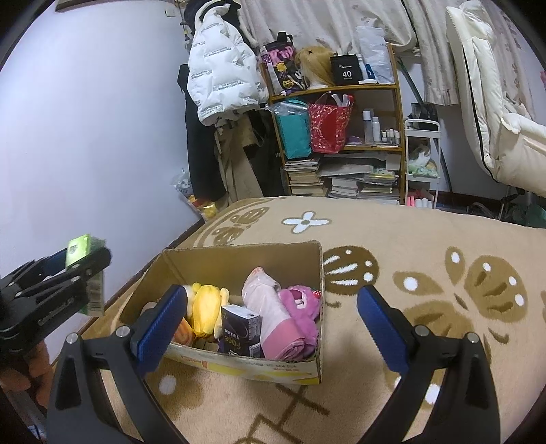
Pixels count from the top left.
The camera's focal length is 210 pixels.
deeper of the point at (290, 308) and the point at (435, 276): The point at (435, 276)
the point at (314, 122) vs the point at (242, 156) nearer camera: The point at (314, 122)
range the point at (415, 186) to the point at (242, 156): 102.9 centimeters
camera depth of the point at (198, 288): 30.4 centimeters
depth reading for the point at (410, 203): 99.7 centimeters
the point at (415, 186) observed depth: 101.7 centimeters
